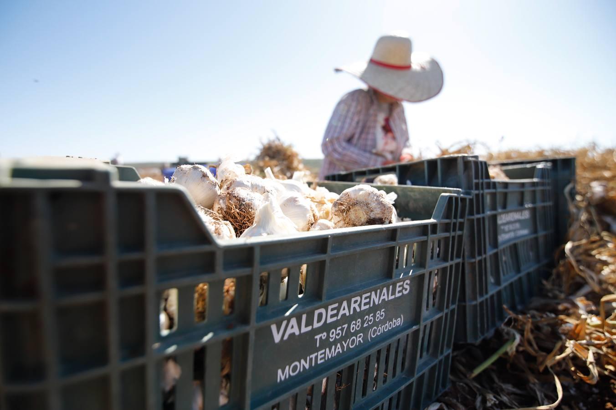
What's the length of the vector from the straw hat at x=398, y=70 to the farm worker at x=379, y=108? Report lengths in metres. 0.160 metres.
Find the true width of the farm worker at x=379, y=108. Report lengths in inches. 14.6 inches.
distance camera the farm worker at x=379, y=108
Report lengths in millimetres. 1729 millimetres.
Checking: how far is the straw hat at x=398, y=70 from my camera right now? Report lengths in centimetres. 166.6 centimetres.
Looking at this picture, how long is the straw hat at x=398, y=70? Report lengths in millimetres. 415 millimetres.
